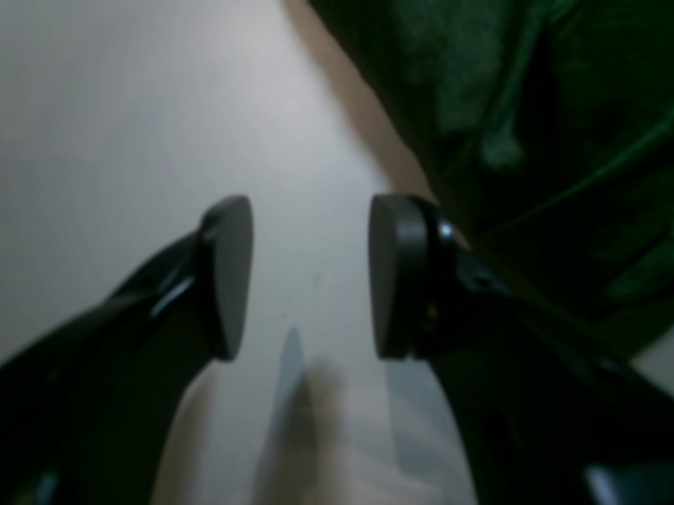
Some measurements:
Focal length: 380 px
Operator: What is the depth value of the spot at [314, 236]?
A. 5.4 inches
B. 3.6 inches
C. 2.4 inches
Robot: A.
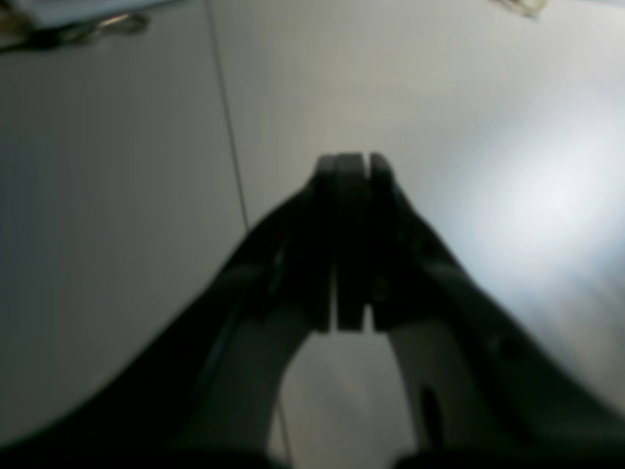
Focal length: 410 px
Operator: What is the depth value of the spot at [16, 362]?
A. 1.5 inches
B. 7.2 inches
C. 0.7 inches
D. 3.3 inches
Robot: B.
